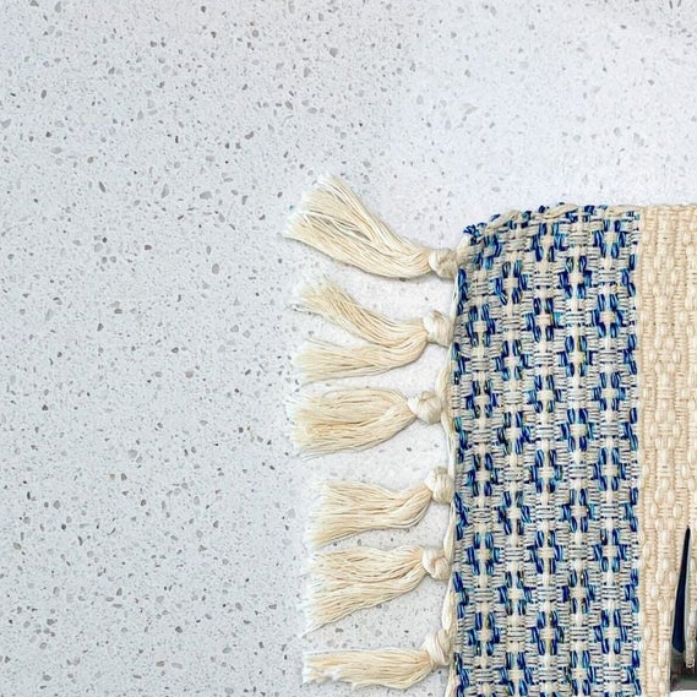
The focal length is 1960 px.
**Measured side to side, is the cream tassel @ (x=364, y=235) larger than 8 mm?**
Yes.

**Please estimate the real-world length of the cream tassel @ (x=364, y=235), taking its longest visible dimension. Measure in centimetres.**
5.3 cm.

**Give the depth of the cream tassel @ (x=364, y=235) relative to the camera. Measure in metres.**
0.610 m.

